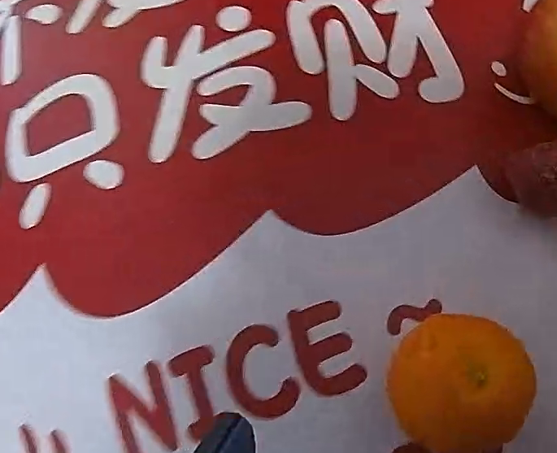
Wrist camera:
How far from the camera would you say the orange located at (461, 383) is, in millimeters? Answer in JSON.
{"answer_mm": 127}

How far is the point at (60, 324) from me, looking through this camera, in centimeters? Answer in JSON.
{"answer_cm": 18.1}

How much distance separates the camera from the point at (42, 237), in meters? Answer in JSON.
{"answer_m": 0.195}

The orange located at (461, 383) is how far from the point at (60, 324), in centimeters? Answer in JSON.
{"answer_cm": 14.7}

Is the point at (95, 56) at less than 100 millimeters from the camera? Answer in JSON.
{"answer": false}

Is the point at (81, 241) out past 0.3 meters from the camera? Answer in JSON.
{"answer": false}

